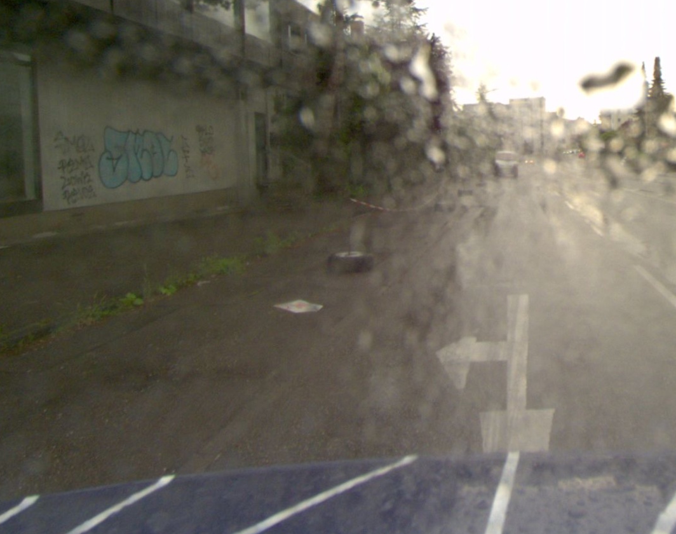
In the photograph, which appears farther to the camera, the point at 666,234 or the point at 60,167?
the point at 60,167

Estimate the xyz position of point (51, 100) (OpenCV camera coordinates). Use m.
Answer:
(-4.84, -3.09, 11.98)

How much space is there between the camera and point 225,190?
17919mm

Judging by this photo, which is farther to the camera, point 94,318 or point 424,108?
point 424,108

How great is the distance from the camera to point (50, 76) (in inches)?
469

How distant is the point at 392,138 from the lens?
24070 millimetres

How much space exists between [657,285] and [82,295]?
6822mm

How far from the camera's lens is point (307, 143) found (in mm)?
22385

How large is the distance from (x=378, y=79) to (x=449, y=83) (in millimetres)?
9204

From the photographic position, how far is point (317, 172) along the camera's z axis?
2003 centimetres

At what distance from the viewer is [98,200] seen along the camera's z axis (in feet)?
43.7

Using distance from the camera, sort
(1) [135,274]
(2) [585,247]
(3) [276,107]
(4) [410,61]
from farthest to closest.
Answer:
(4) [410,61] > (3) [276,107] > (2) [585,247] > (1) [135,274]

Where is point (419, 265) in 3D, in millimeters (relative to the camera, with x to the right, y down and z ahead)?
(1338, -7, 9367)

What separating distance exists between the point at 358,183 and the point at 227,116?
7233mm

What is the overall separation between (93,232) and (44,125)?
227 cm

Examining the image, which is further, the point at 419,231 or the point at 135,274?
the point at 419,231

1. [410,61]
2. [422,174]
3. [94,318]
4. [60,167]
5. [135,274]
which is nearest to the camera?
[94,318]

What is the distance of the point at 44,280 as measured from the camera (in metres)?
8.92

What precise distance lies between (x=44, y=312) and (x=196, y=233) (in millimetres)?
6051

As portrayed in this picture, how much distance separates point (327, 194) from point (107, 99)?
26.8 feet

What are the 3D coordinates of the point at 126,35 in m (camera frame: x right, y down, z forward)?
(-3.65, -4.26, 11.59)

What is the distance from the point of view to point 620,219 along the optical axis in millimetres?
13206

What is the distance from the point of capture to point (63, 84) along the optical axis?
40.0 feet
